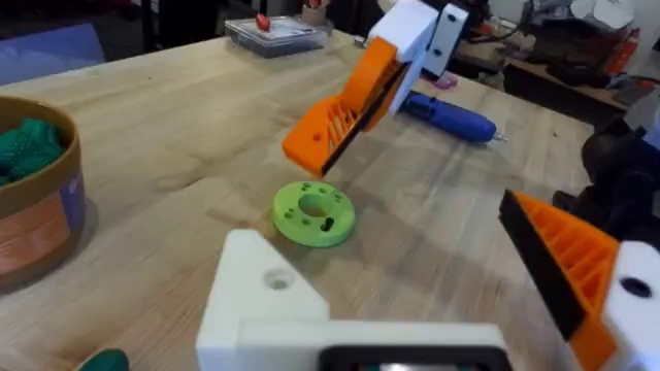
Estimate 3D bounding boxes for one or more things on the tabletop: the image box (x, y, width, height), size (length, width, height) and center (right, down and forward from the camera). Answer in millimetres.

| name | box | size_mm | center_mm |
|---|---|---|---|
| green round disc | [273, 181, 83, 66] | [84, 83, 21] | [-19, 33, 397] |

